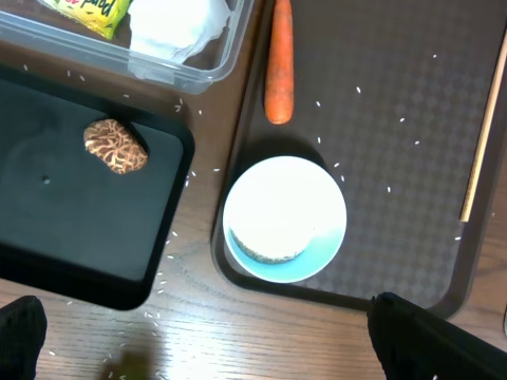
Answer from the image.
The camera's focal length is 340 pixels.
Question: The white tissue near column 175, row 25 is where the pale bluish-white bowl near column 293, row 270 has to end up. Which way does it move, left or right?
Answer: Left.

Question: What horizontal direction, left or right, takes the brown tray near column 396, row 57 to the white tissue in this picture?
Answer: Left.

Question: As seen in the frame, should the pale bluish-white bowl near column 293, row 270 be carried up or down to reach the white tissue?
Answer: Up.

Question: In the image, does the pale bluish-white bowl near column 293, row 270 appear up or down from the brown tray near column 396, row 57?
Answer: Down.

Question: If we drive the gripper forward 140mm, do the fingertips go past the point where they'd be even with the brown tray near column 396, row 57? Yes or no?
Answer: No.

